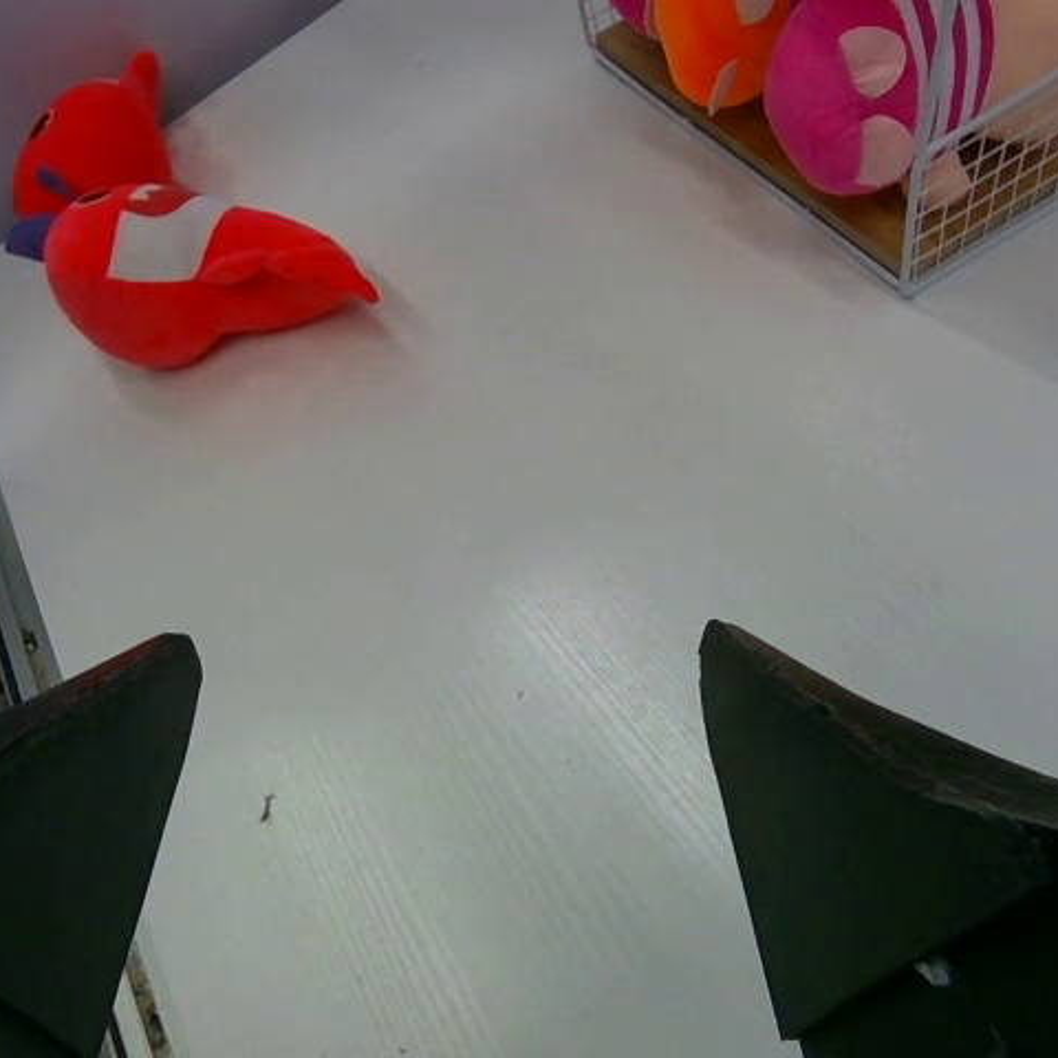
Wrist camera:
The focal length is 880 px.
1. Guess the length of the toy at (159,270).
143 mm.
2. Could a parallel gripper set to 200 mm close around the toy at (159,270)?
yes
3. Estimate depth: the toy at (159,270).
The toy at (159,270) sits about 480 mm away.
